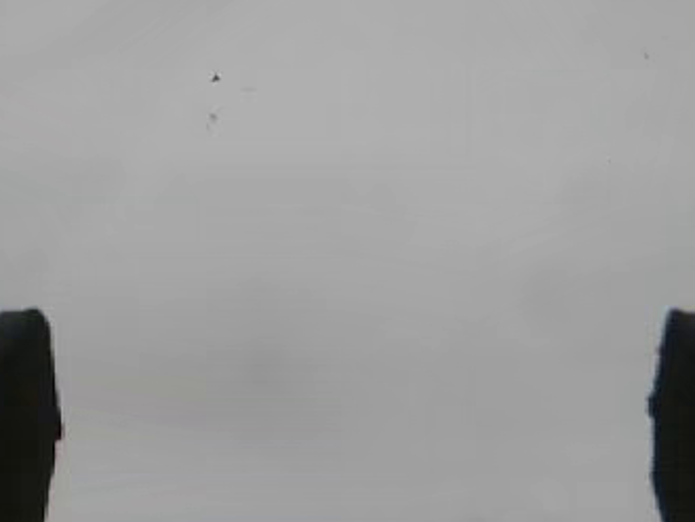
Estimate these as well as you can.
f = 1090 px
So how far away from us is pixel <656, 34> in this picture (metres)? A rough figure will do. 0.43 metres
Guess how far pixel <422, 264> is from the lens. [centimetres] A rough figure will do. 39 centimetres
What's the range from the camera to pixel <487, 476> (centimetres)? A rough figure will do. 35 centimetres
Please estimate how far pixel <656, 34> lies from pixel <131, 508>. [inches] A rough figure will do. 11 inches
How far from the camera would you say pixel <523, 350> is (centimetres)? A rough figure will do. 37 centimetres
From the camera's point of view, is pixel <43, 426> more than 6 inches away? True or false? false
